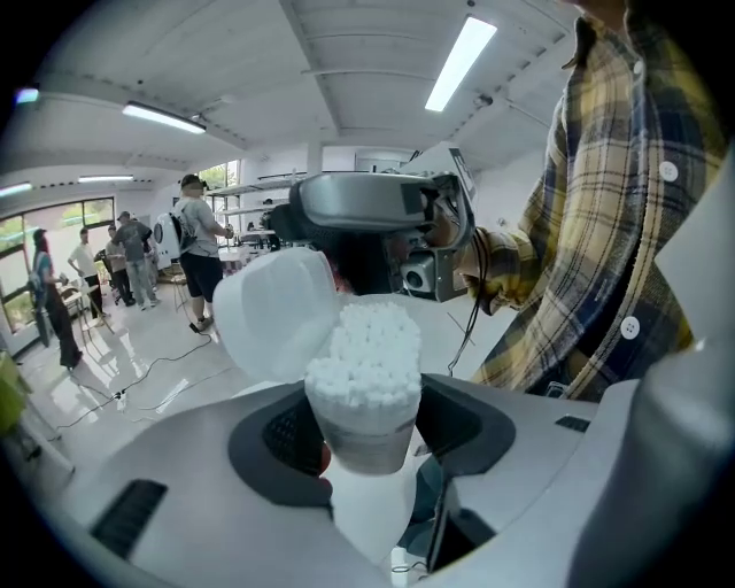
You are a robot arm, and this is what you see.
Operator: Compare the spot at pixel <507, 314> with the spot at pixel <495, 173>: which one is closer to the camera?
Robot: The spot at pixel <507, 314> sits closer.
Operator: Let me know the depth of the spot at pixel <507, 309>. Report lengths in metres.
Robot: Looks like 2.51 m.
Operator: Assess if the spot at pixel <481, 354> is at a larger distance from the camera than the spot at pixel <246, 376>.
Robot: yes
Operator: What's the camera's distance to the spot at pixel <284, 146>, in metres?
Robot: Its depth is about 2.41 m.
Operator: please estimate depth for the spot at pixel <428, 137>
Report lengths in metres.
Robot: About 2.32 m from the camera.
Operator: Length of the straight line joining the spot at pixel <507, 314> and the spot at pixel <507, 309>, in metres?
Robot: ~0.22 m
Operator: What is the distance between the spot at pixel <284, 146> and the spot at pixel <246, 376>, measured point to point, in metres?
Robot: Around 3.61 m.
